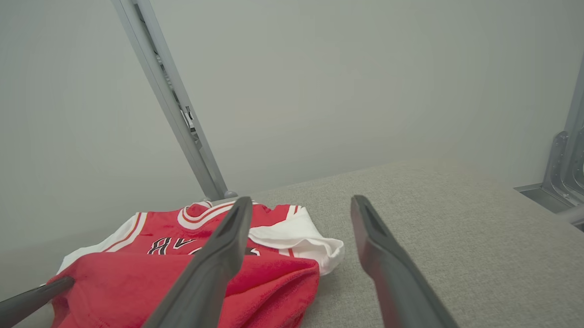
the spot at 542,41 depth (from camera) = 543mm
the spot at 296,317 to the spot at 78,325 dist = 185mm
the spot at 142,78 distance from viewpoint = 602mm
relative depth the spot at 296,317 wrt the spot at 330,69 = -409mm
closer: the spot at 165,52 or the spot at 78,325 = the spot at 78,325
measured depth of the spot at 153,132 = 651mm
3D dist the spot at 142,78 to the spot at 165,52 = 83mm
